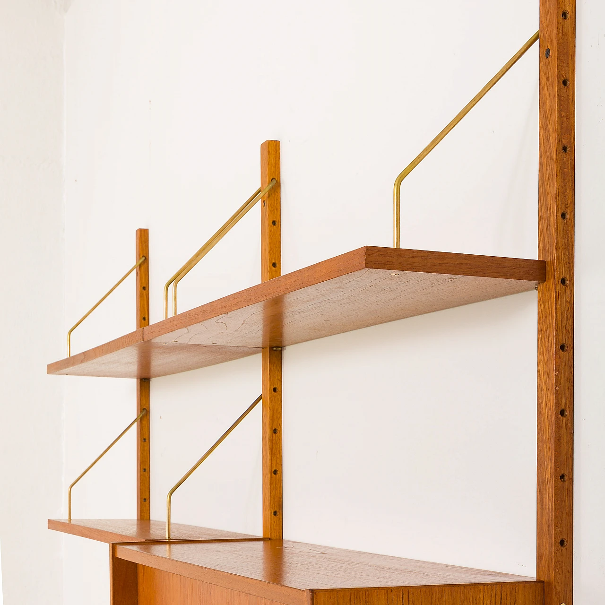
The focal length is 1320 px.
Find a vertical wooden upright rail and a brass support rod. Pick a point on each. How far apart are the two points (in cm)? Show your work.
Vertical wooden upright rail: pixel (270, 352), depth ≈ 177.7 cm
Brass support rod: pixel (443, 135), depth ≈ 131.3 cm
Gap across the image ≈ 29.8 cm
Depth gap = 177.7 - 131.3 = 46.4 cm
Distance = √(gap across the image² + depth gap²) = √(29.8² + 46.4²) = 55.1 cm
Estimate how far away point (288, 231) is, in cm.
179.0
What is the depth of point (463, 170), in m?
1.437
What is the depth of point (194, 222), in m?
2.122
